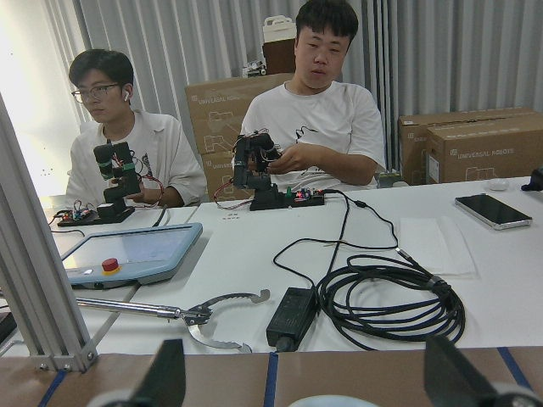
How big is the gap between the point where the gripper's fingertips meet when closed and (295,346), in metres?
0.401

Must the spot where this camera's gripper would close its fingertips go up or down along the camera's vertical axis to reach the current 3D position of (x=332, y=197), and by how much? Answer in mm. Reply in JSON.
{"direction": "up", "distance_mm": 72}

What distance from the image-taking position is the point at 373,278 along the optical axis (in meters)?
0.671

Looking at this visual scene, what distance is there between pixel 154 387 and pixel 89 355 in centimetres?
40.0

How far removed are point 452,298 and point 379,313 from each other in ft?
0.376

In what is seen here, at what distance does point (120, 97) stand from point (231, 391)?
1.181 m

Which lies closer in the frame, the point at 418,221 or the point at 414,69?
the point at 418,221

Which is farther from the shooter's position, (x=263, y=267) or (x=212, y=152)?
(x=212, y=152)

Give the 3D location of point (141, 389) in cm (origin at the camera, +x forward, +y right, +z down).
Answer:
(11.1, -3.7, 5.3)

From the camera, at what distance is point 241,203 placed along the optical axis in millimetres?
1085

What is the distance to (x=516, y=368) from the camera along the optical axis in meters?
0.379

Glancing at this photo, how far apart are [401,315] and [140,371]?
36.1 cm

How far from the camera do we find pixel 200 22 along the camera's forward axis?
9.830ft

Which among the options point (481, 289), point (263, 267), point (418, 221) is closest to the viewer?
point (481, 289)

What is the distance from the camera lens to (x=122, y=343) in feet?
1.995

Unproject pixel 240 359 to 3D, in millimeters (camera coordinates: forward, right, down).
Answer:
(439, -36, 174)

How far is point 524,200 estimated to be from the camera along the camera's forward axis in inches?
34.90

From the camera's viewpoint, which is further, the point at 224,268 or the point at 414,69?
the point at 414,69

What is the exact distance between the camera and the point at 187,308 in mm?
673

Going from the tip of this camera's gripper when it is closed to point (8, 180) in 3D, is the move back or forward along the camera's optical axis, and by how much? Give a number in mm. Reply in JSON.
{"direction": "forward", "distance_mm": 204}

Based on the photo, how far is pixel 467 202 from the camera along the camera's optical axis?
35.18 inches

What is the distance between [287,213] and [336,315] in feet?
1.444

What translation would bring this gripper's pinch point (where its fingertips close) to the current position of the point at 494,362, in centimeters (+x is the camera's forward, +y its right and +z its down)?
(23.0, 20.8, 10.1)

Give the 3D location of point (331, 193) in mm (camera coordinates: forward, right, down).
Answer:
(1075, 158, -27)

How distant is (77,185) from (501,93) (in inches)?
118.18

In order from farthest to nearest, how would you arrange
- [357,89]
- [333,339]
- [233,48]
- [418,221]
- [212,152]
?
[233,48], [212,152], [357,89], [418,221], [333,339]

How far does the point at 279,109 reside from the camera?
142.8cm
